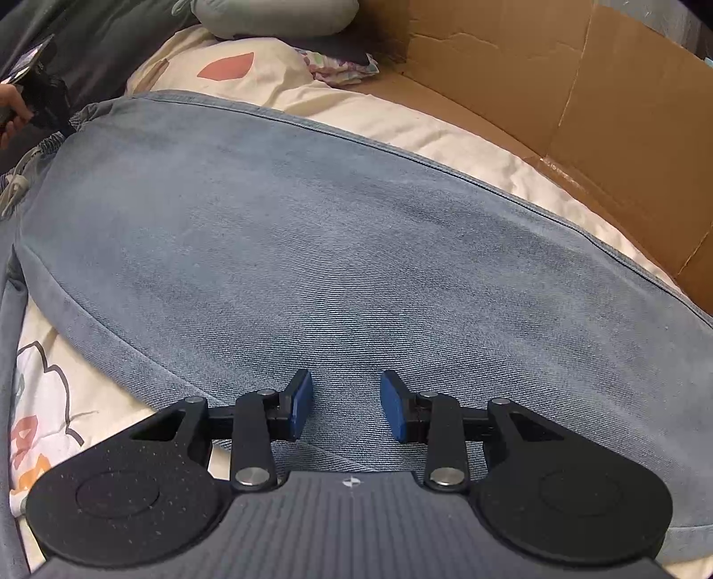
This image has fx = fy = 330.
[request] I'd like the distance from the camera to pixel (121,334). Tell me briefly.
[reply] 16.7 centimetres from the camera.
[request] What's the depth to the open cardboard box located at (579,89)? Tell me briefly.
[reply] Maybe 24.6 centimetres.
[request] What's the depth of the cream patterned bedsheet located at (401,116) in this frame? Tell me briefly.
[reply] I'd estimate 32.0 centimetres.
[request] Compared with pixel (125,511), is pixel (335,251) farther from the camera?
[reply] Yes
